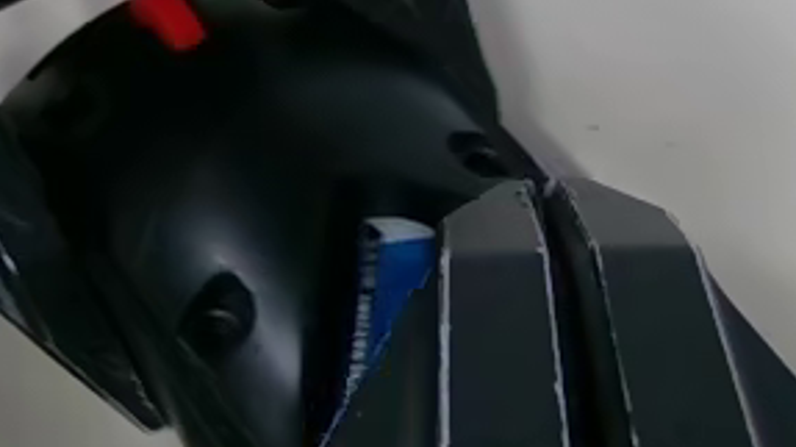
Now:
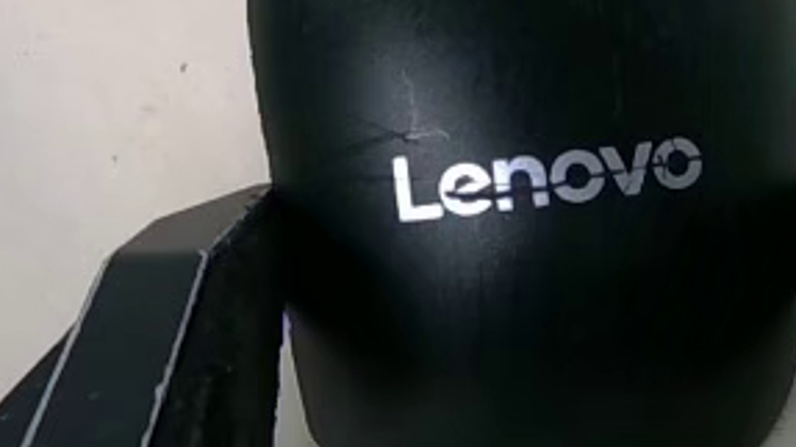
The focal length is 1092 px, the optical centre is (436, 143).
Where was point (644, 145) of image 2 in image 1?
moved
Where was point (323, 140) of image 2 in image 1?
moved
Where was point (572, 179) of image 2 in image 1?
out of view
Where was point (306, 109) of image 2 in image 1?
moved
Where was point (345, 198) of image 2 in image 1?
moved
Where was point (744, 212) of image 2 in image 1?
moved
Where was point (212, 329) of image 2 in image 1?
on the gripper
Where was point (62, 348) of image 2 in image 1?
on the gripper
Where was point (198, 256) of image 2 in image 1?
on the gripper
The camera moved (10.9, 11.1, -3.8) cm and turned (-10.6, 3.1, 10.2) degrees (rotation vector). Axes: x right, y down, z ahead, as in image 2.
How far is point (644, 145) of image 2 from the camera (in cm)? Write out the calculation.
Same point in image 1: it moved, so can't triangulate
Estimated depth ≈ 9.4 cm
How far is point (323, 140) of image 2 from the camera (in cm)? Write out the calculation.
Same point in image 1: it moved, so can't triangulate
Estimated depth ≈ 9.9 cm
